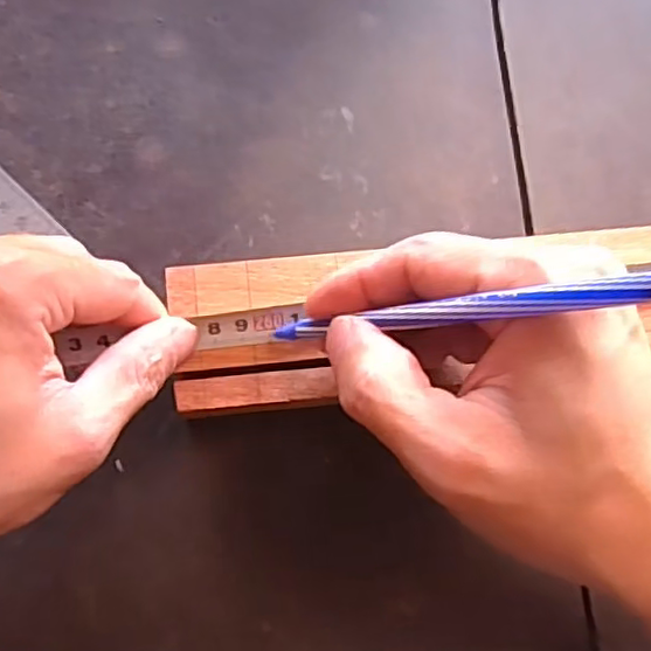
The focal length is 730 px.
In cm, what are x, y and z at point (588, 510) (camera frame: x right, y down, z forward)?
(6.7, 4.8, 19.4)

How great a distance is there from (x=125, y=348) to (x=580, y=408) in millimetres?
138

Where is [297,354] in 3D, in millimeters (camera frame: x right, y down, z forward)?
(-11, 11, 272)

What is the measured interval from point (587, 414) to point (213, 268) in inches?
5.62

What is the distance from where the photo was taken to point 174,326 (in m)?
0.253

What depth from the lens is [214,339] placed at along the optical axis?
0.880 ft

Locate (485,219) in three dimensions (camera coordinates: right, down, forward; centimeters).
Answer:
(7.3, -4.9, 34.8)

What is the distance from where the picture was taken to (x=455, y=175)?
350mm

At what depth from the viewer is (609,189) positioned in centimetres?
35.7

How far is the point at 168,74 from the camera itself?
34.2 centimetres

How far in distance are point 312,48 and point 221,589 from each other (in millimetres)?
251

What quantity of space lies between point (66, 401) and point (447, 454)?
111 millimetres

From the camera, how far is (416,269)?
221 mm

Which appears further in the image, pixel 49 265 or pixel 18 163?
pixel 18 163

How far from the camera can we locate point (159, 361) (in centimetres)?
24.3

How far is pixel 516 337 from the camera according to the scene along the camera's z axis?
20.2cm

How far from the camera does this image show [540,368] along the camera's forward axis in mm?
197

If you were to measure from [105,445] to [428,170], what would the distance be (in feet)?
0.674

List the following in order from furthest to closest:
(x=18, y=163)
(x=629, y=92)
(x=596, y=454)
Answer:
(x=629, y=92), (x=18, y=163), (x=596, y=454)

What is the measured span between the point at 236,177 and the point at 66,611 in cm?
20.3

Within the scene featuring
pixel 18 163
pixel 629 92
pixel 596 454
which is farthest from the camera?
pixel 629 92

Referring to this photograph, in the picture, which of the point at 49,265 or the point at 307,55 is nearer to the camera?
the point at 49,265

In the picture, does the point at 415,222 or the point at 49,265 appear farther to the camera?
the point at 415,222
